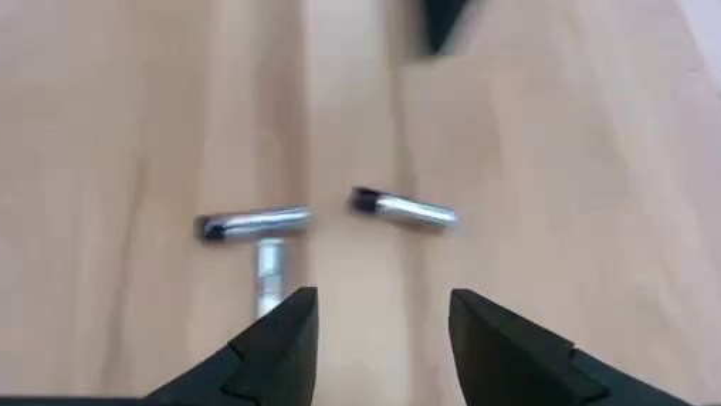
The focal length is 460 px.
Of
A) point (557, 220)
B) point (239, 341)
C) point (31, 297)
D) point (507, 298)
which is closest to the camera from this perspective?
point (239, 341)

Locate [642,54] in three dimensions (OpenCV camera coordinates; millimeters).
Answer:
(162, -85, 271)

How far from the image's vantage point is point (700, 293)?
20.9cm

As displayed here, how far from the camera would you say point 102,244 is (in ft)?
0.567

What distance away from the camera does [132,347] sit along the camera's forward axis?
15.9cm

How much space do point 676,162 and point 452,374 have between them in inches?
6.55

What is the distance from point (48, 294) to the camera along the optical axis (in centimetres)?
16.2

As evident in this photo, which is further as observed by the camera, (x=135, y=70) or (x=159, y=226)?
(x=135, y=70)

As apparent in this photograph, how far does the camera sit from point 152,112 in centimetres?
20.2

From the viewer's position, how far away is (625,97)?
0.255 meters

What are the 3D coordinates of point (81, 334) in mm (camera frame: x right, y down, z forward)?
(-100, 47, 158)

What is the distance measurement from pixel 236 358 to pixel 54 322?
0.130 meters

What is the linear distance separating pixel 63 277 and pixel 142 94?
8.8 cm

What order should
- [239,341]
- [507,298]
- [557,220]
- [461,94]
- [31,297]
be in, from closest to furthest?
[239,341] < [31,297] < [507,298] < [557,220] < [461,94]

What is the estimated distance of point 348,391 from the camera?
0.543ft

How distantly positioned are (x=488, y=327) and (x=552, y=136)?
177 mm

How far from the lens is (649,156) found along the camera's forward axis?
0.239 metres

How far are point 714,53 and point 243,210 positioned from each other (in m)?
0.290

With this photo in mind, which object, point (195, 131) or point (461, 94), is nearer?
point (195, 131)

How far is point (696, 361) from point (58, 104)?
0.295 metres

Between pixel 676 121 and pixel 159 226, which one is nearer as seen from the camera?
pixel 159 226

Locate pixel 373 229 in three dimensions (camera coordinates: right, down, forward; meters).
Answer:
(0.005, 0.011, 0.196)

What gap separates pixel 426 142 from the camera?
0.220m
